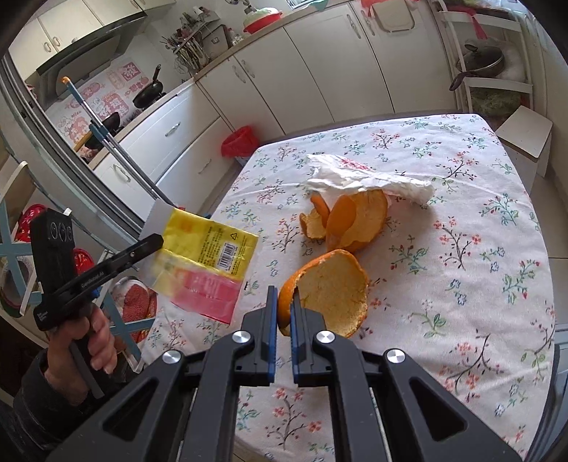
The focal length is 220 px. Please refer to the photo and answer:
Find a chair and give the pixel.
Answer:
(14, 221)

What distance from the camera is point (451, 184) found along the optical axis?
0.669 ft

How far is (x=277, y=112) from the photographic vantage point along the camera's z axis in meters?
1.297

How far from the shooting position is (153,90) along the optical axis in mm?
1144

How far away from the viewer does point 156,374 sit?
0.171ft

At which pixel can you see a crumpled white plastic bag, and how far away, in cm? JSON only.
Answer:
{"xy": [367, 181], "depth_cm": 17.4}

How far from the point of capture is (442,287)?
0.150 m

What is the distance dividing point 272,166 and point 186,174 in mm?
1036

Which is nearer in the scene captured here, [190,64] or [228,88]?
[228,88]

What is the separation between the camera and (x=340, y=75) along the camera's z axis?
0.939 m

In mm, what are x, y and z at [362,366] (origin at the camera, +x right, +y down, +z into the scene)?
(26, 44, 60)

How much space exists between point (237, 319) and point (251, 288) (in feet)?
0.135

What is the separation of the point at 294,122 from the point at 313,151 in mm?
1082

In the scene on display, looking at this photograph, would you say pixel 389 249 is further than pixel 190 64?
No

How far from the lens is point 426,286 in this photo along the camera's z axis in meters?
0.160

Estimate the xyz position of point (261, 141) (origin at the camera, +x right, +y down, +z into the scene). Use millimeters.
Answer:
(-167, -656, 1550)

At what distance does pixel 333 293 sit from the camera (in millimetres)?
123

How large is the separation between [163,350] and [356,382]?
30.5 cm

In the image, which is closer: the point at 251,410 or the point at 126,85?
the point at 251,410
